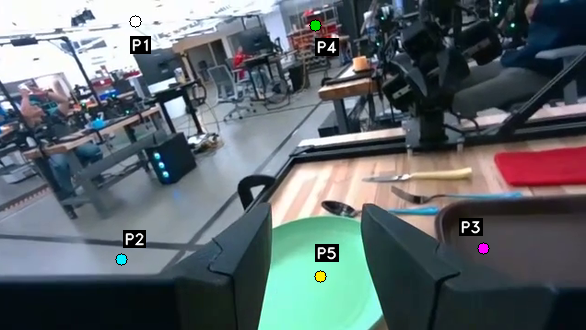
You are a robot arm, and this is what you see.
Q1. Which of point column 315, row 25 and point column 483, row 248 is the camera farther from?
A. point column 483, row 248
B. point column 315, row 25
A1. B

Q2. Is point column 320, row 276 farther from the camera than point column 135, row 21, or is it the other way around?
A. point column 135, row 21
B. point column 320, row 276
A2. A

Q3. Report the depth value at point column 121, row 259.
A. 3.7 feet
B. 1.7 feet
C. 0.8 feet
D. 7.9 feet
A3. D

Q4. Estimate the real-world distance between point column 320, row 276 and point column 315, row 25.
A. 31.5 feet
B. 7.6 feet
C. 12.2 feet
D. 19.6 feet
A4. D

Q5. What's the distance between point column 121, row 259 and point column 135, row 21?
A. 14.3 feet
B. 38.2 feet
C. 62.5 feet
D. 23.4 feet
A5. A

